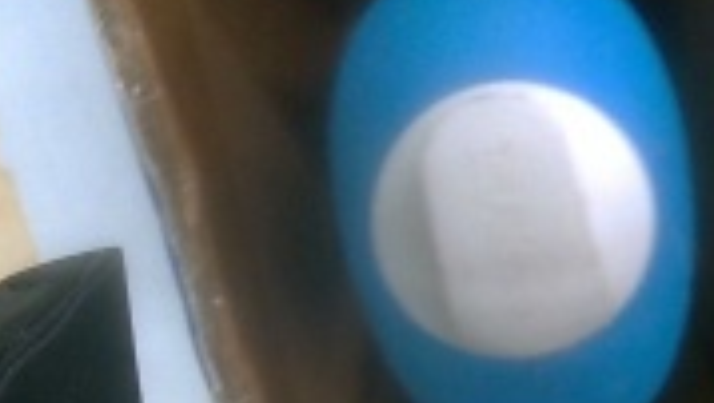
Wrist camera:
(1) Tell me the distance from the viewpoint to point (x=564, y=161).
Solution: 0.09 m
(2) What is the depth value of the bottle at (x=508, y=197)?
Solution: 0.09 m
(3) Let me check the distance from the bottle at (x=508, y=197) to point (x=153, y=393).
Solution: 0.27 m
(4) dist point (x=612, y=197) to point (x=29, y=213)?
Solution: 0.28 m
